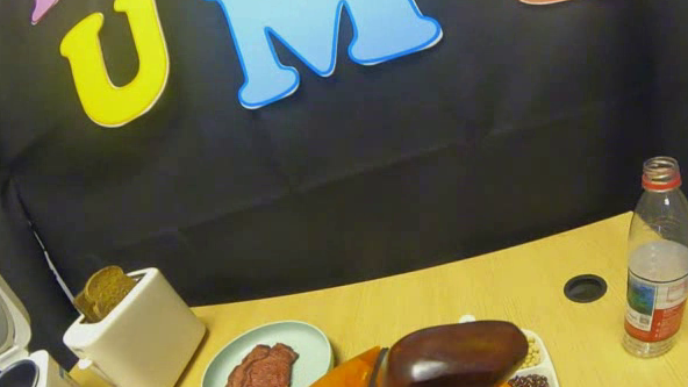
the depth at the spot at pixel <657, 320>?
22.3 centimeters.
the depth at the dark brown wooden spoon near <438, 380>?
6.8 centimeters.
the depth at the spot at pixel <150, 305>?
51.8 centimeters.
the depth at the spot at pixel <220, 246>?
71.1 centimeters.
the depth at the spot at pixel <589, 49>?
44.2 centimeters.
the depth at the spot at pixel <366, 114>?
56.1 centimeters.
